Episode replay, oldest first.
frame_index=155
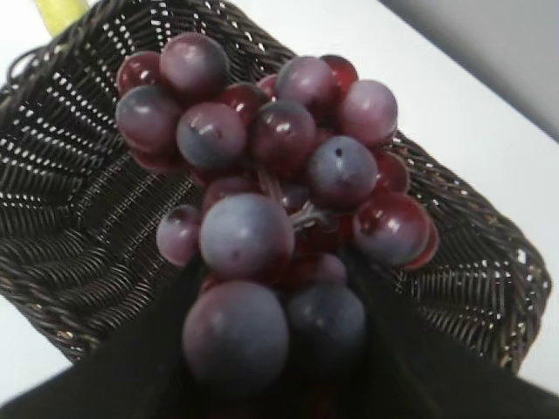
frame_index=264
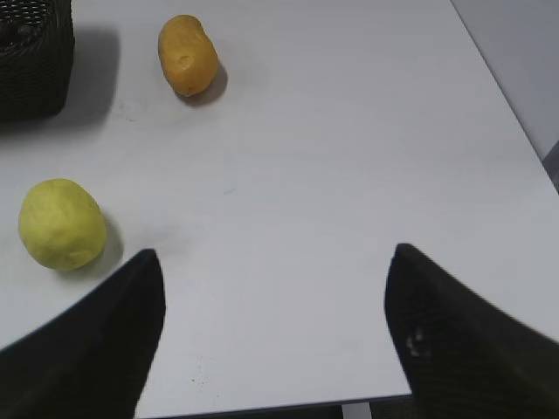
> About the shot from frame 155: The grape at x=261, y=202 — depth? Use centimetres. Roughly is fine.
About 9 cm.
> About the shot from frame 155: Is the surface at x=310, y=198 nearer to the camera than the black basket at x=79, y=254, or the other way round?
The surface at x=310, y=198.
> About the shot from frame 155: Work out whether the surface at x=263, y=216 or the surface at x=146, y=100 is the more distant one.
The surface at x=146, y=100.
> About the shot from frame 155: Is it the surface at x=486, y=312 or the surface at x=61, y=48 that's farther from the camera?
The surface at x=61, y=48.
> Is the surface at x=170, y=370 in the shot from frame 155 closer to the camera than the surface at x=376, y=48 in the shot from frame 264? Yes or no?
Yes.
